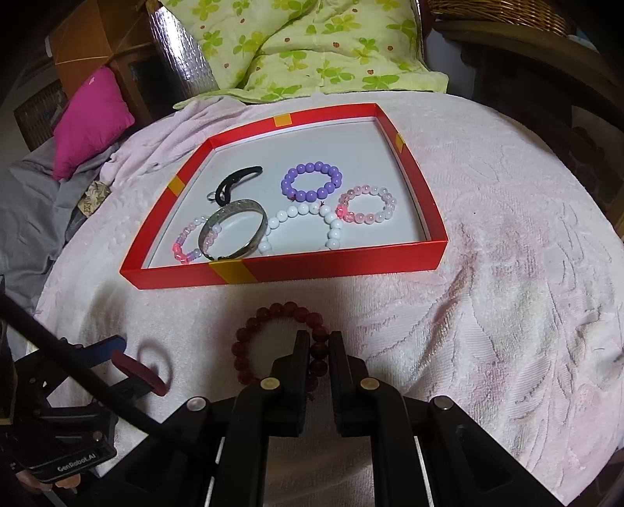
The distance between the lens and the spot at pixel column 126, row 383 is 112 mm.
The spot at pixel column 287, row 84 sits 507 mm from the camera.
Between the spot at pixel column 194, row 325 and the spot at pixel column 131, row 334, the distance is 81 mm.
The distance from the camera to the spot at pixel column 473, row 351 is 113 mm.
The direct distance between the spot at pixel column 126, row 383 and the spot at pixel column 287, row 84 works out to 725 mm.
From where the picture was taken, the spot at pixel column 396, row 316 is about 136 mm away.
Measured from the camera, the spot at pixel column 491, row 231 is 161 mm away.
